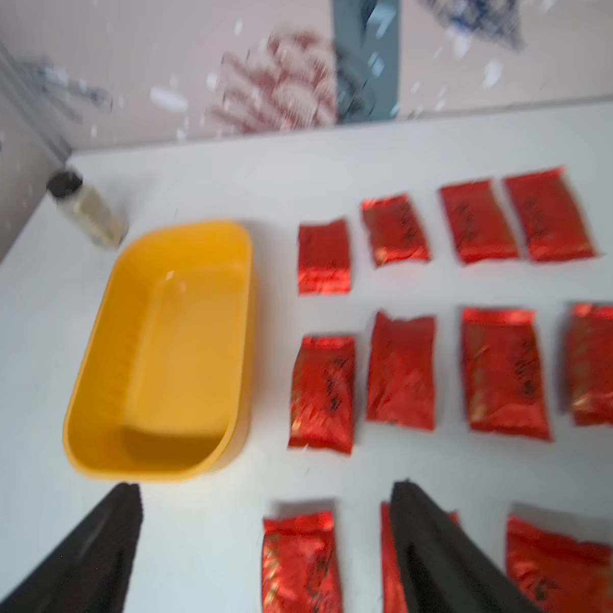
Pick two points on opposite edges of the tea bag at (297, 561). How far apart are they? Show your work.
Real size ≈ 5.5 cm
Edges: (262, 561), (337, 561)
Size in pixels = 337 − 262 = 75 px
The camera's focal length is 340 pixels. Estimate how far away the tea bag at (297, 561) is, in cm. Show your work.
Distance from the camera = focal length × real size ÷ size in pixels = 340 × 5.5 ÷ 75 = 24.9 cm
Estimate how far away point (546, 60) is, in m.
0.433
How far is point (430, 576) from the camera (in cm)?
7.5
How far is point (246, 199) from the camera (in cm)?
48.0
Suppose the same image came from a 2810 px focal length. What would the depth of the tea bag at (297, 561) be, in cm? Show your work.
Distance from the camera = focal length × real size ÷ size in pixels = 2810 × 5.5 ÷ 75 = 206.1 cm
